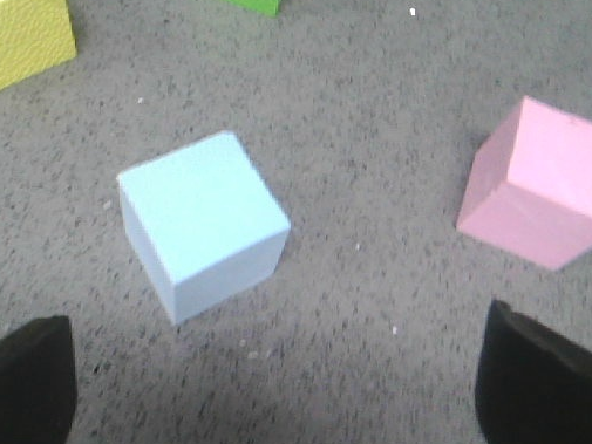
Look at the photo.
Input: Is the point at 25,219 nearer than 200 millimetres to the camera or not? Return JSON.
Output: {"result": false}
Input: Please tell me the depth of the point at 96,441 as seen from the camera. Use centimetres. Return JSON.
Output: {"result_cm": 26.2}
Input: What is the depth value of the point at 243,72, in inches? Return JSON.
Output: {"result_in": 14.7}
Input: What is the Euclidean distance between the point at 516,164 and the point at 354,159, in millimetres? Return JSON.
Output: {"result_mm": 96}
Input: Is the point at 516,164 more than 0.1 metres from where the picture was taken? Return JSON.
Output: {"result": true}
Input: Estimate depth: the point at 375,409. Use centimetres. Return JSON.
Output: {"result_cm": 29.3}
